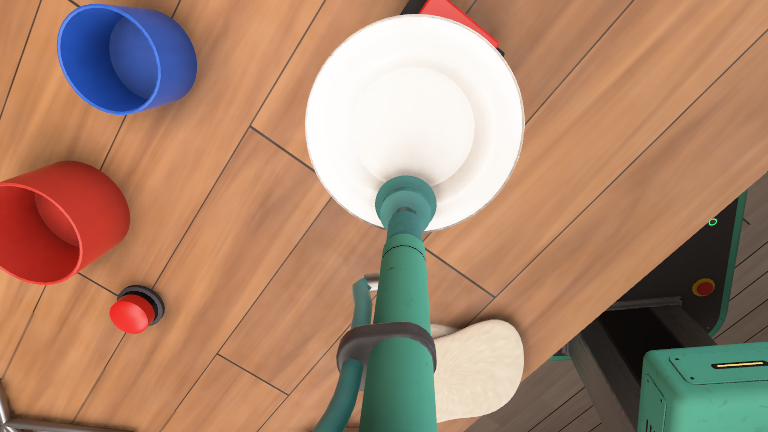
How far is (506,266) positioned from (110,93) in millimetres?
397

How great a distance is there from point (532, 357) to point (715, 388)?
171 mm

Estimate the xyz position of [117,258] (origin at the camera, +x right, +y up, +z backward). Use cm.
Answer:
(-28.8, -4.6, -46.9)

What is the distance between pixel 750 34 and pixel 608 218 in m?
0.180

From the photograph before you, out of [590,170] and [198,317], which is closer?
[590,170]

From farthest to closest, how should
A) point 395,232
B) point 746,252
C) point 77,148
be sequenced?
point 746,252 → point 77,148 → point 395,232

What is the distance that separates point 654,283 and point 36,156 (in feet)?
3.755

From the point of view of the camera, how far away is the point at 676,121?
376mm

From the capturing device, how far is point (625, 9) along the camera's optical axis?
346mm

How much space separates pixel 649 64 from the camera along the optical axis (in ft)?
1.183

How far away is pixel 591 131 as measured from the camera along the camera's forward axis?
0.384 metres

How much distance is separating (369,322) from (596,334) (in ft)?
3.158

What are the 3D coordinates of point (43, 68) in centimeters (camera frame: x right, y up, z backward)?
(-31.0, 13.4, -39.5)

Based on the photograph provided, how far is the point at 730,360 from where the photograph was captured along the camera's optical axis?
1.486 feet

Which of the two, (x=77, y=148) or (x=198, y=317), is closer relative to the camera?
(x=77, y=148)

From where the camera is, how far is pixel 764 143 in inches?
14.90

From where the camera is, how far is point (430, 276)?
452 mm

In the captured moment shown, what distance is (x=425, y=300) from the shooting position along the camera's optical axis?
13.9cm

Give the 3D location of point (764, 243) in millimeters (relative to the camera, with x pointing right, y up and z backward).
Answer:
(1070, -77, -1220)

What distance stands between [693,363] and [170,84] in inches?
22.56

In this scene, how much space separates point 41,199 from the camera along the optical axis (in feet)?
1.456

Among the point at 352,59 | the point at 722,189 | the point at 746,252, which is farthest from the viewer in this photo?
the point at 746,252

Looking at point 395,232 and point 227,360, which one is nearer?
point 395,232
